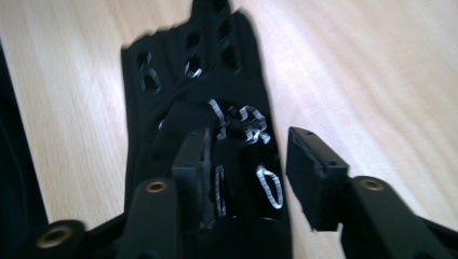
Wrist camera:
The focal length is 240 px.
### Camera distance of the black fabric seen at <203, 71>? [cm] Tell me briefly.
Its depth is about 15.4 cm.

